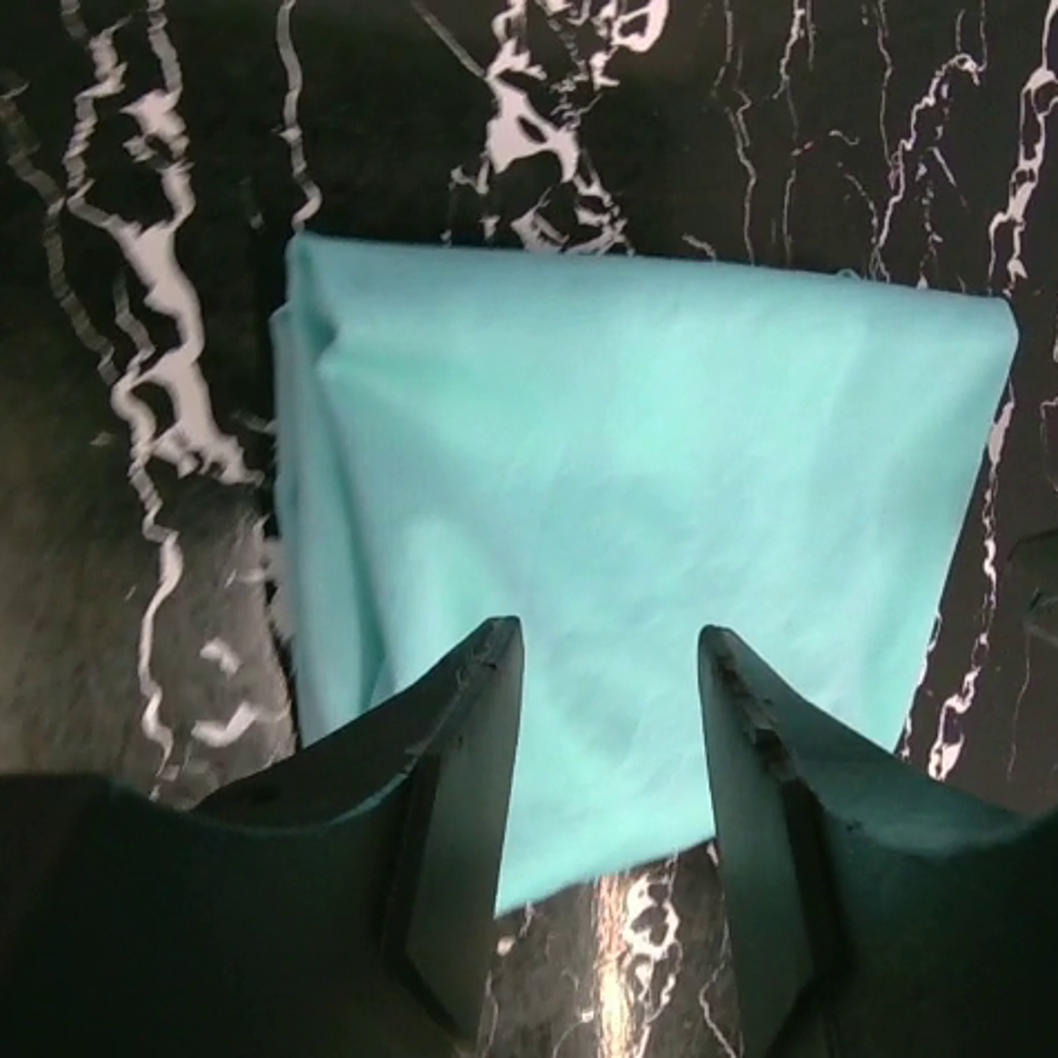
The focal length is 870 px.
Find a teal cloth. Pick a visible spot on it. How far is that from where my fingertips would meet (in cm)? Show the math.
Where the fingertips would meet: pixel (610, 645), depth ≈ 14.9 cm
Teal cloth: pixel (621, 452), depth ≈ 25.1 cm
Forward = object depth − fingertip depth = 25.1 − 14.9 = 10.2 cm
Right of the fingertips ≈ 0.2 cm
Down from the fingertips ≈ -4.3 cm
Straight-line distance = √(forward² + right² + down²) = √(10.2² + 0.2² + (-4.3)²) = 11.1 cm
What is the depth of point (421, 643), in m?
0.223
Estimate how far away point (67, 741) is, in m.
0.215
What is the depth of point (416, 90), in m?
0.221
